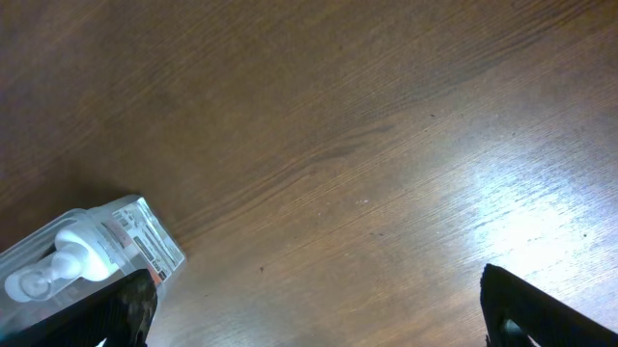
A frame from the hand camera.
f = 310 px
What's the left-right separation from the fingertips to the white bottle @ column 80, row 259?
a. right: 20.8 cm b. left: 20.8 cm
b. left: 20.8 cm
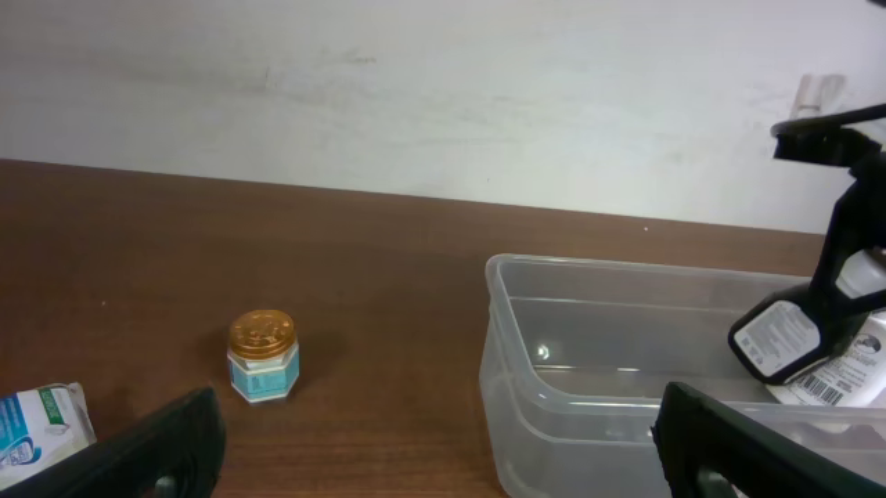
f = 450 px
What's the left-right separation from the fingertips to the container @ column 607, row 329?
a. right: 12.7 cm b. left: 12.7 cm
a. right: 12.7 cm
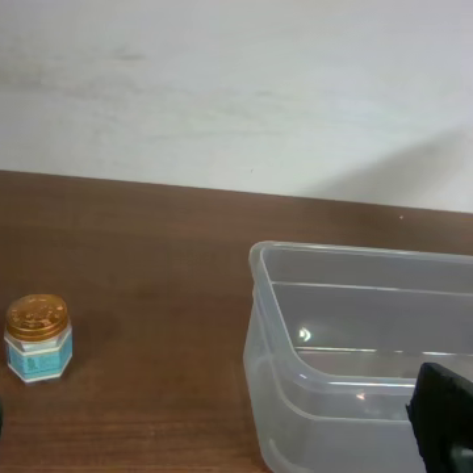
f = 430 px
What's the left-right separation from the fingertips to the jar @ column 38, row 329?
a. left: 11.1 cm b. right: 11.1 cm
a. left: 11.1 cm
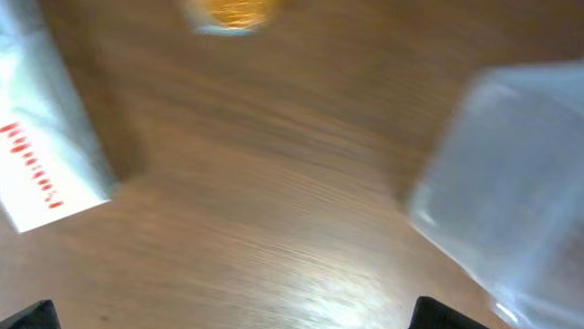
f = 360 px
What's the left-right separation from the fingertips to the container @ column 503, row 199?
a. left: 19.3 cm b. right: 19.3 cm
b. right: 19.3 cm
